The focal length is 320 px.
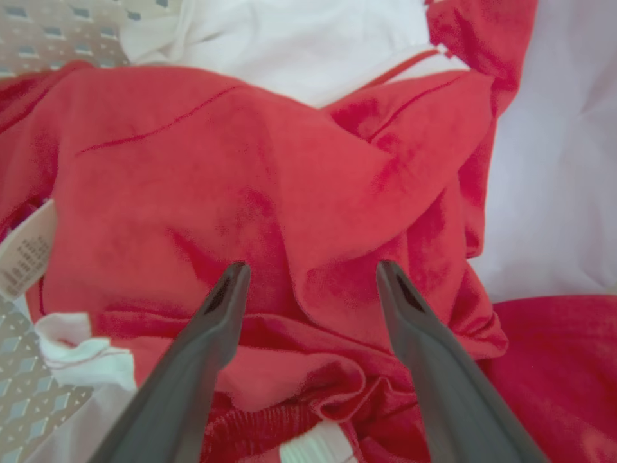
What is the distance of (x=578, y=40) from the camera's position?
205 mm

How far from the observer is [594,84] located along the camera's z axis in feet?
0.699

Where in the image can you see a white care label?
(20,256)

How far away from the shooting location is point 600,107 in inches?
8.51

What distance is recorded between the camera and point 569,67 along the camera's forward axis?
208 millimetres

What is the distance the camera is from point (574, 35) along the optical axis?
0.669ft

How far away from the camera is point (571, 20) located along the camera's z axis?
7.93 inches

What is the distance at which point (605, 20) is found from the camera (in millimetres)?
200
